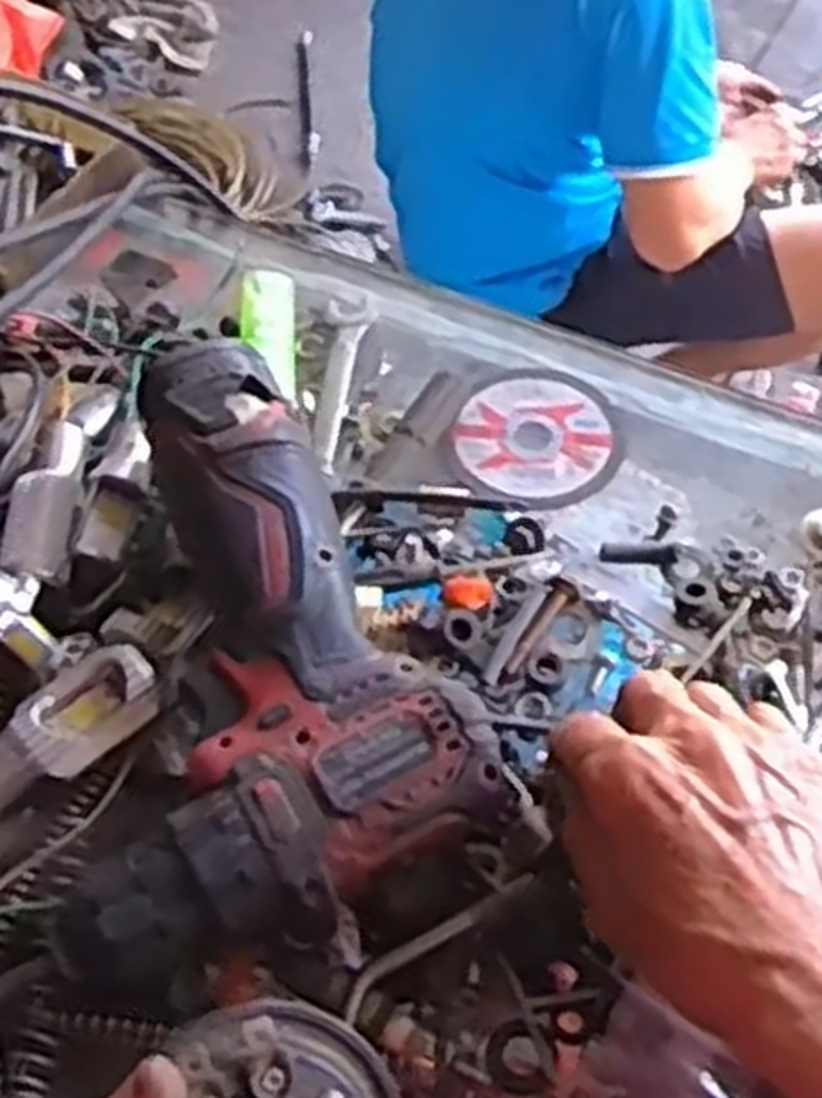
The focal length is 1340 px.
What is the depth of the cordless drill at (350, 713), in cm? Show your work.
Edges: (234, 340), (129, 1003)
Actual size ≈ 22.7 cm
Size in pixels = √((234 − 129)² + (1003 − 340)²) = 671 px
Distance from the camera = focal length × actual size / size in pixels = 1340 × 22.7 / 671 = 45.3 cm
